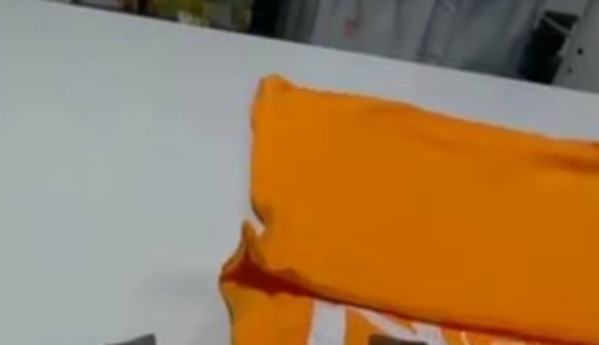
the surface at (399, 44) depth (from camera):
65 inches.
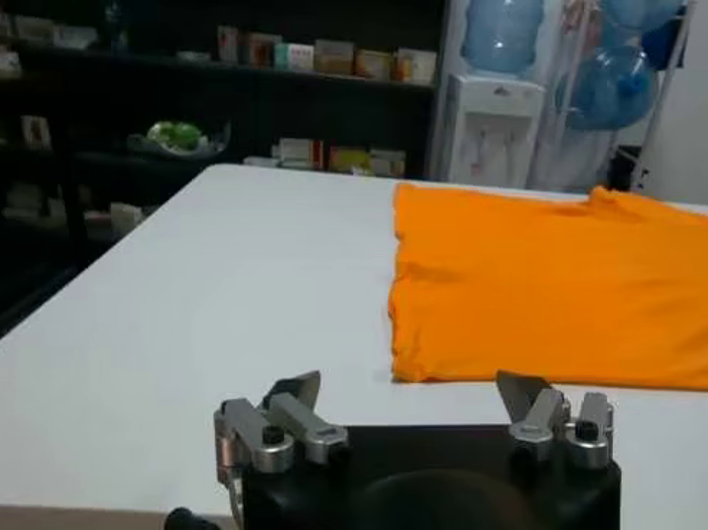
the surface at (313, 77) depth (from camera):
68 inches.
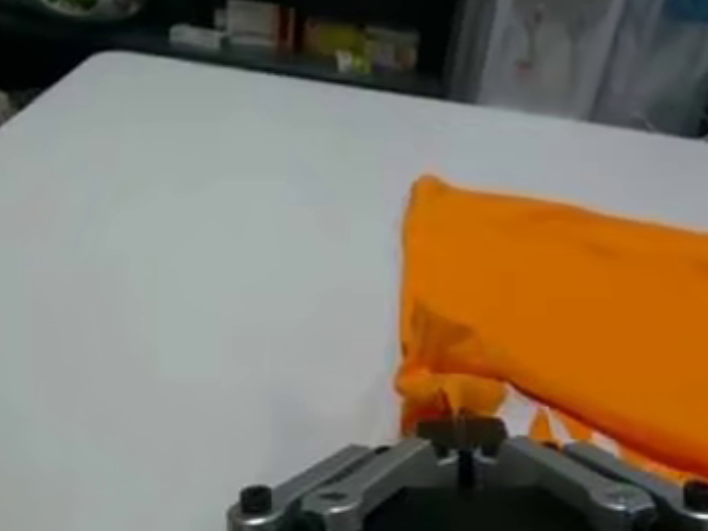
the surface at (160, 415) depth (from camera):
12 inches.
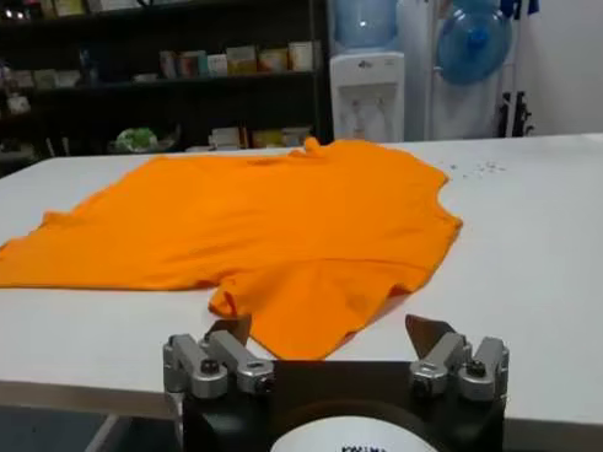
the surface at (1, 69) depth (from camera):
73 inches.
